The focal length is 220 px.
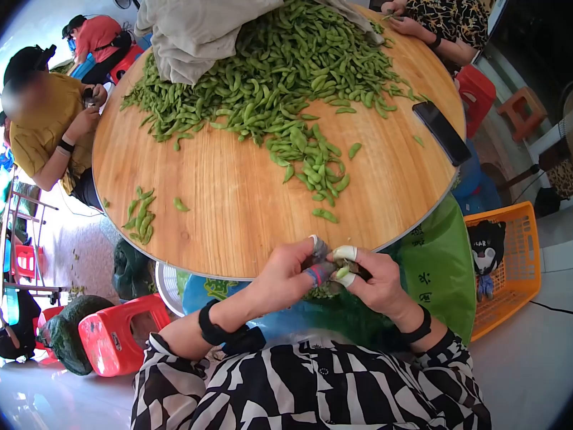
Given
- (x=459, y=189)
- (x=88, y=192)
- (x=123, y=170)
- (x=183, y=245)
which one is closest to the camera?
(x=183, y=245)

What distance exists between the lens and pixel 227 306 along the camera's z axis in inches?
9.92

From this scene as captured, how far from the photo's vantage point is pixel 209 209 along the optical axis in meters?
0.37

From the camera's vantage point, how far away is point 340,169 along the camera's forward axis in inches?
14.62

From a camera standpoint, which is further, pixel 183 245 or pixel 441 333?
pixel 183 245

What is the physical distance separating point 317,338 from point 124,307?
34.72 inches

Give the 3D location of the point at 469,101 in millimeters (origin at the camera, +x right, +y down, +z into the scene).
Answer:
(1236, -784, 937)

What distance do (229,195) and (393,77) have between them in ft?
1.54

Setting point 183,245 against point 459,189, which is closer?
point 183,245

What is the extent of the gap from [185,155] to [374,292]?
1.372 feet

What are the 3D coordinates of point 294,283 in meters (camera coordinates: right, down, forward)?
(0.009, 0.076, 0.238)

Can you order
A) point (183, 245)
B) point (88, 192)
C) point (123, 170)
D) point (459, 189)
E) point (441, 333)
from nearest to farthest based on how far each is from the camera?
point (441, 333) → point (183, 245) → point (123, 170) → point (88, 192) → point (459, 189)

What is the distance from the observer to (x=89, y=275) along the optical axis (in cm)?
109.7

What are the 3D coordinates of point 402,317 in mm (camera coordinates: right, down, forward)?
(169, 145, 259)

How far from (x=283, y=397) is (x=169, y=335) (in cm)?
19.2

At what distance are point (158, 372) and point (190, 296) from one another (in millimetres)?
235

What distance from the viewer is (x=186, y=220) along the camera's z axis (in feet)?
1.22

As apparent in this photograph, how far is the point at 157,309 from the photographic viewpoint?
869mm

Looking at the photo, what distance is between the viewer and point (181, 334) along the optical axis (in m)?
0.25

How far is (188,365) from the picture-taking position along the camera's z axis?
235 millimetres

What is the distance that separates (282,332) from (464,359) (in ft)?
1.06

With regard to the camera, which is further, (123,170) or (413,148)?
(123,170)

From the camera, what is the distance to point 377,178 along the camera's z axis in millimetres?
367
